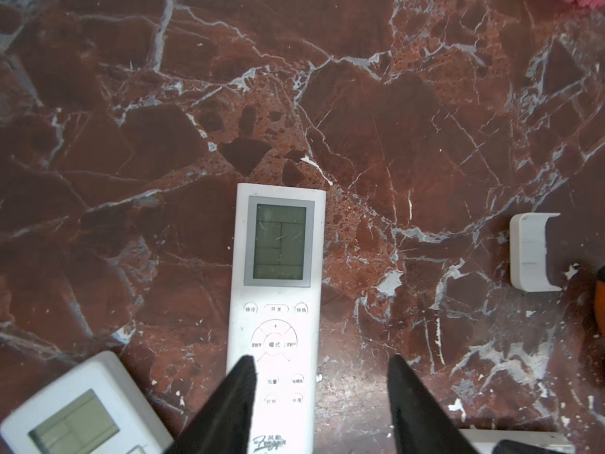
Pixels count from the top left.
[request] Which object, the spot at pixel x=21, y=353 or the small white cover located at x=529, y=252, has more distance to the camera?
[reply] The small white cover located at x=529, y=252
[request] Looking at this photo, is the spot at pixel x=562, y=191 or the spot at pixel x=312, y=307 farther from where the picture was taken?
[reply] The spot at pixel x=562, y=191
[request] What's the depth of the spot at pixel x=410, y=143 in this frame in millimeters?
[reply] ~182 mm
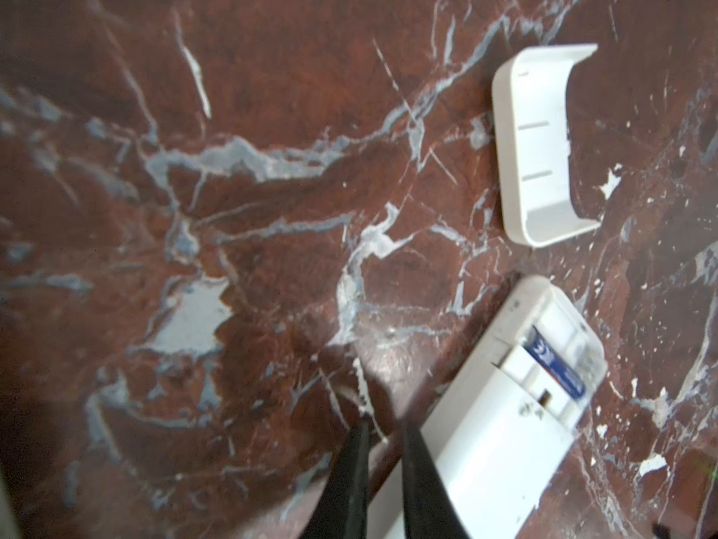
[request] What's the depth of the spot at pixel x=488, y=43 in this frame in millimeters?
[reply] ~91 mm
